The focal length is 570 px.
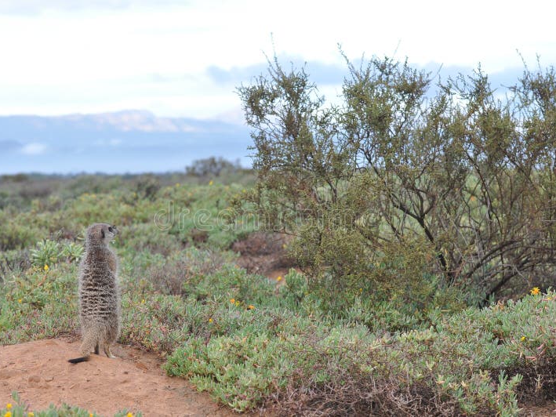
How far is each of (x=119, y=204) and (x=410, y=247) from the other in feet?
34.2

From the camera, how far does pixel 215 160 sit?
2611cm

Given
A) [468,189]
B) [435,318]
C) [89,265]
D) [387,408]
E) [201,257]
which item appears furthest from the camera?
[201,257]

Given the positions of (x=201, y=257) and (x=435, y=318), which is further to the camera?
(x=201, y=257)

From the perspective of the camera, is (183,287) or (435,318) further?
(183,287)

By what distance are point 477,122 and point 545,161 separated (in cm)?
97

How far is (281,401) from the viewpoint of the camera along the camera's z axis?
437 cm

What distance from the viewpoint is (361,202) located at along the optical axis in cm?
641

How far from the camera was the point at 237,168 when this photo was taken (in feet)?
82.7

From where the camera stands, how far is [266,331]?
553 centimetres

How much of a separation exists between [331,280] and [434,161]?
1.87 metres

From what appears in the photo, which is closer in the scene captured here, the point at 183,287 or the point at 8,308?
the point at 8,308

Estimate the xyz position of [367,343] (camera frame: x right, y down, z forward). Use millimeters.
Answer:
(752, 1137, 4805)

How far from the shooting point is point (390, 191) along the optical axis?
21.9 ft

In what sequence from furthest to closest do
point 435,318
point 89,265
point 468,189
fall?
point 468,189
point 435,318
point 89,265

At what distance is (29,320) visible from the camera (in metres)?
5.95

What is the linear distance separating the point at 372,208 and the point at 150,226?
6.64m

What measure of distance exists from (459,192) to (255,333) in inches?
128

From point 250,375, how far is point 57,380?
160 centimetres

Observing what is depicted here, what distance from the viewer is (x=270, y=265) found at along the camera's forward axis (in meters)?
10.3

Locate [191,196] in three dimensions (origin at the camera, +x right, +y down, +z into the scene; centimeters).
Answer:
(-228, -32, 1503)

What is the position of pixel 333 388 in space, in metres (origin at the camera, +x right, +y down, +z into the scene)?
(0.43, 1.40, 4.44)

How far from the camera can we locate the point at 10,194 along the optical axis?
21.7 meters
